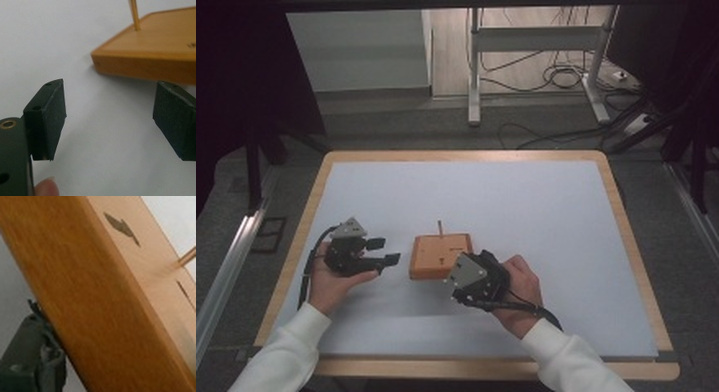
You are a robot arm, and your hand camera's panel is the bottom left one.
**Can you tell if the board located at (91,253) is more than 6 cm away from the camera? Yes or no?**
yes

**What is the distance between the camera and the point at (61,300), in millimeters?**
The point at (61,300) sits 83 mm from the camera.

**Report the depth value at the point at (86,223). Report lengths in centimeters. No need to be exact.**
The point at (86,223) appears at a camera distance of 8 cm.

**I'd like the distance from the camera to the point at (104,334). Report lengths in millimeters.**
Relative to the camera, the point at (104,334) sits at a depth of 81 mm.

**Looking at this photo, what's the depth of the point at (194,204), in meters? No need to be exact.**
From where the picture was taken, the point at (194,204) is about 0.31 m away.

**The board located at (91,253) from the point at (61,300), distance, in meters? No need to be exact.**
The straight-line distance between the board located at (91,253) and the point at (61,300) is 0.01 m.

